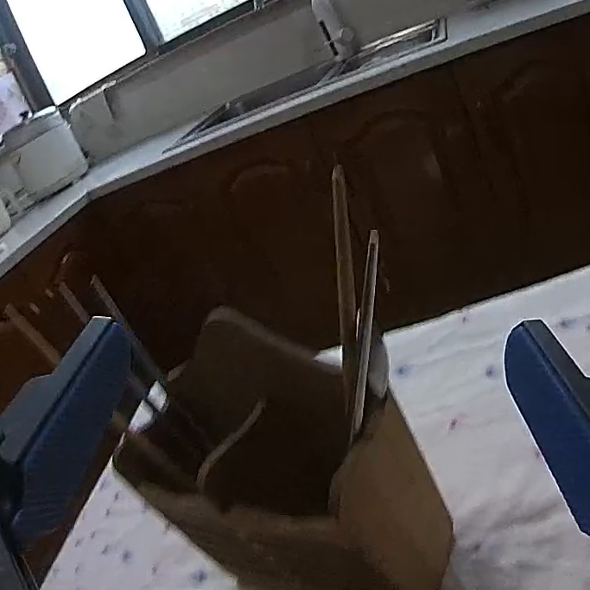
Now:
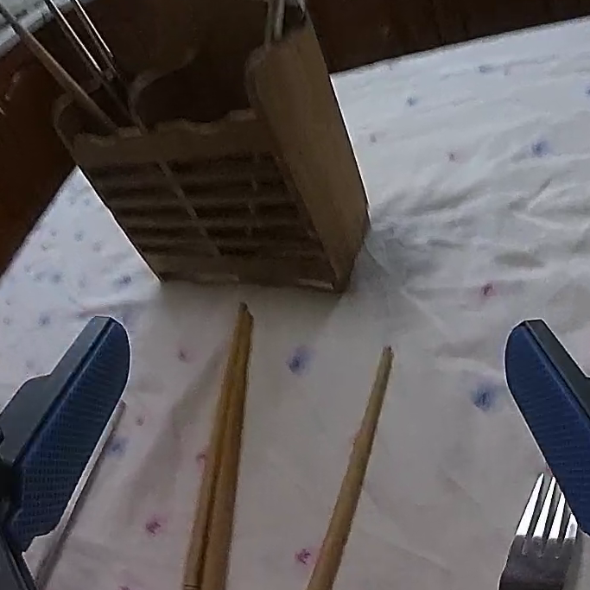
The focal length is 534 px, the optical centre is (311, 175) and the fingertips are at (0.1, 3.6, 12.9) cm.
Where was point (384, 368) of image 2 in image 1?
out of view
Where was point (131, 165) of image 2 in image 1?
[205, 524]
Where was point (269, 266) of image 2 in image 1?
[351, 589]
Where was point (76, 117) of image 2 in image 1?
[137, 461]
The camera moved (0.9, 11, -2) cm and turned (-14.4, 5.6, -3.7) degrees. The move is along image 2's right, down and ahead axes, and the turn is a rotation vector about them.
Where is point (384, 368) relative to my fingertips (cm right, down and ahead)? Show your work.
Same point in image 1: out of view, so can't triangulate
Depth ≈ 22.0 cm
Right of the camera ≈ 3.2 cm
Down from the camera ≈ 8.4 cm
Offset = (right, down, depth) − fingertips = (3.2, 8.4, 22.0) − (0.1, 3.6, 12.9) = (3.1, 4.8, 9.1) cm
Would the fingertips close on that exact spot? no
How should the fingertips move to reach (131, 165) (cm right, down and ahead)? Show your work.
Same point in image 1: (205, 524)
Lens distortion: too large to triangulate
Depth ≈ 26.0 cm
Right of the camera ≈ -9.1 cm
Down from the camera ≈ -0.5 cm
Offset = (right, down, depth) − fingertips = (-9.1, -0.5, 26.0) − (0.1, 3.6, 12.9) = (-9.2, -4.1, 13.1) cm
Would the fingertips close on that exact spot? no
